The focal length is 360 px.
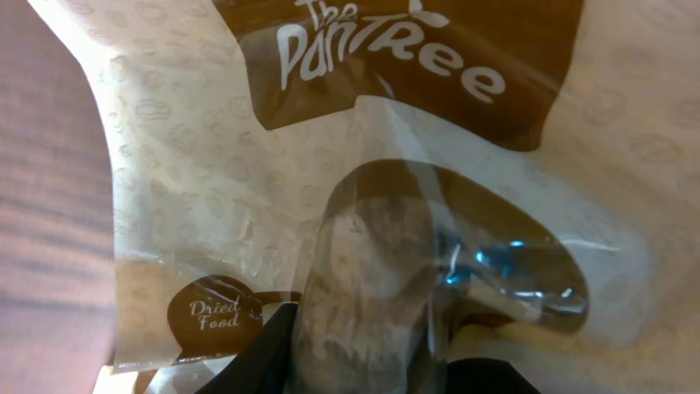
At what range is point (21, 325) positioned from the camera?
0.331ft

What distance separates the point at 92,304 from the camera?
0.105 metres

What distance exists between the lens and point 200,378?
0.104 metres

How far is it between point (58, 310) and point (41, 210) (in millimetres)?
30

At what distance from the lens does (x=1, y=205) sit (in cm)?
9.7

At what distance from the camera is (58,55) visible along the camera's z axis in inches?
3.78

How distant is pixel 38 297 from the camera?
0.101 meters

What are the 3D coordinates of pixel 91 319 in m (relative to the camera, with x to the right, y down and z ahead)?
(-0.078, 0.036, 0.105)

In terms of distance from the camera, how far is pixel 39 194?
0.325 ft

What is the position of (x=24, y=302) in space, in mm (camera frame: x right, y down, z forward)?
(-94, 30, 101)

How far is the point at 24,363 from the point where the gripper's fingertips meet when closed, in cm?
9.5

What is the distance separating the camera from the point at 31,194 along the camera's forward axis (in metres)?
0.099

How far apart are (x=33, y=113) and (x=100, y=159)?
0.065 feet

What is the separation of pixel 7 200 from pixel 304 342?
0.305 ft

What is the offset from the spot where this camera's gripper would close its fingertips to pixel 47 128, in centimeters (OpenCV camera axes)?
(-8.3, -5.3, 0.2)

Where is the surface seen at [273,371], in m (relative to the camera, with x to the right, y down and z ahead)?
(-0.014, 0.032, 0.065)

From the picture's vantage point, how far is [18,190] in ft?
0.321

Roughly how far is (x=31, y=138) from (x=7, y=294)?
1.77 inches

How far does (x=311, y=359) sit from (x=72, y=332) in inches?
3.18

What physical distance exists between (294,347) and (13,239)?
0.286 feet
